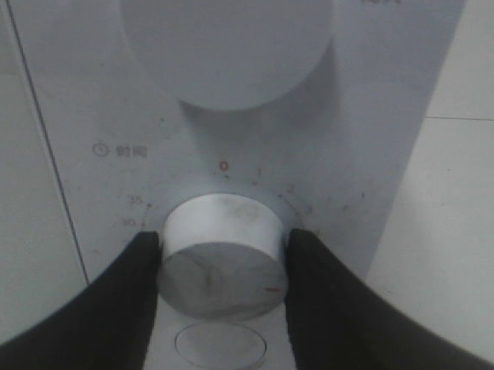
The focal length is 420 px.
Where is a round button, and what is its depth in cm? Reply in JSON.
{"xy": [219, 344], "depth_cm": 16.5}
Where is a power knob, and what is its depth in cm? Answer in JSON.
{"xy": [226, 31], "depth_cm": 7.3}
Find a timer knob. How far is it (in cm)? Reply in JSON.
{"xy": [219, 261], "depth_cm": 11.0}
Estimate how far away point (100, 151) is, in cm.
11.2
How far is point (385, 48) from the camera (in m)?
0.091
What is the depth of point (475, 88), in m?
0.438
